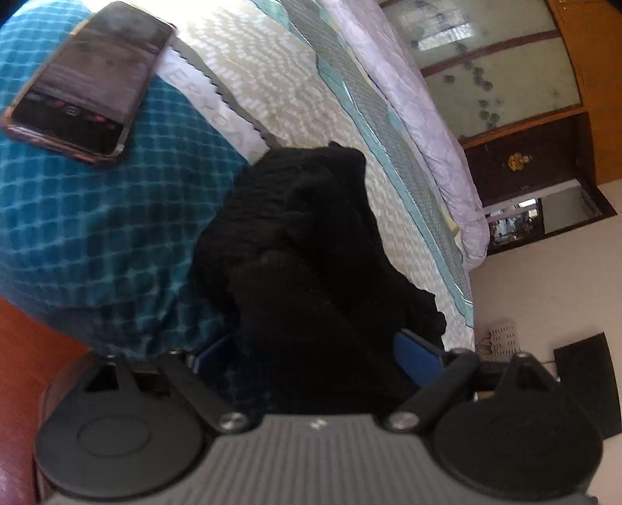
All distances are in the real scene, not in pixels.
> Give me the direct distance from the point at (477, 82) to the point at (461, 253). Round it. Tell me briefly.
Around 1.6 m.
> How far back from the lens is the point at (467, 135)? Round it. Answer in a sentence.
It's about 2.0 m away.
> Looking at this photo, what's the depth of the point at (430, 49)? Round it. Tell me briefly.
Close to 1.6 m.
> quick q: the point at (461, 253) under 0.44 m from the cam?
no
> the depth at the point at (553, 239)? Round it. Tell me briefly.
Approximately 1.9 m.
